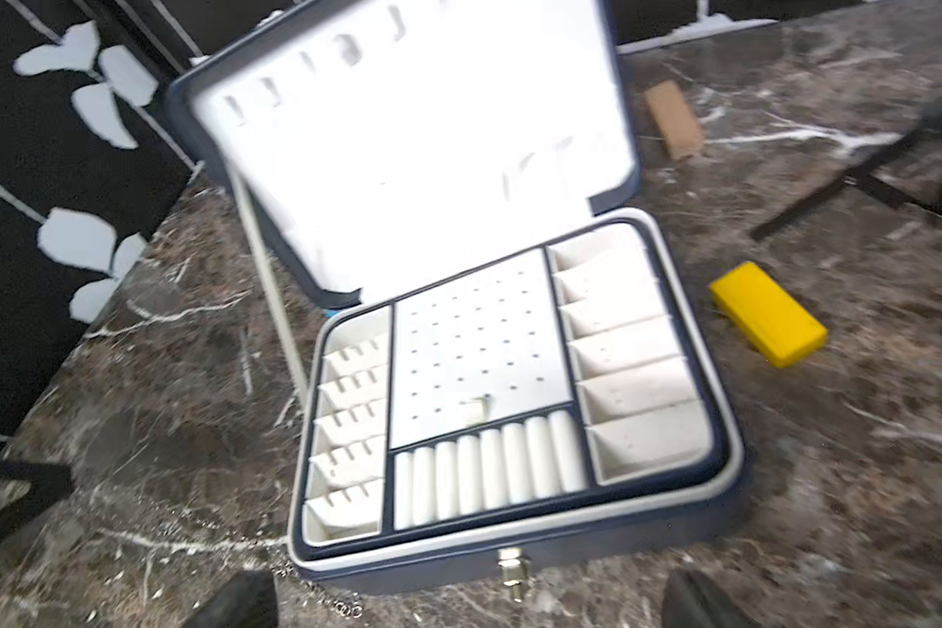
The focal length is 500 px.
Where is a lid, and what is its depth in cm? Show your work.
Pixel: (416, 115)
Edge pixels: (262, 218), (608, 17)
Size in pixels = sqrt((608 - 262)**2 + (218 - 17)**2) = 400 px
Real size ~ 23.0 cm
Distance from the camera = focal length * real size / size in pixels = 500 * 23.0 / 400 = 28.8 cm
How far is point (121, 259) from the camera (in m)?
0.73
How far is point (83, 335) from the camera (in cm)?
68.8
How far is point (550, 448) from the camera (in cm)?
23.9
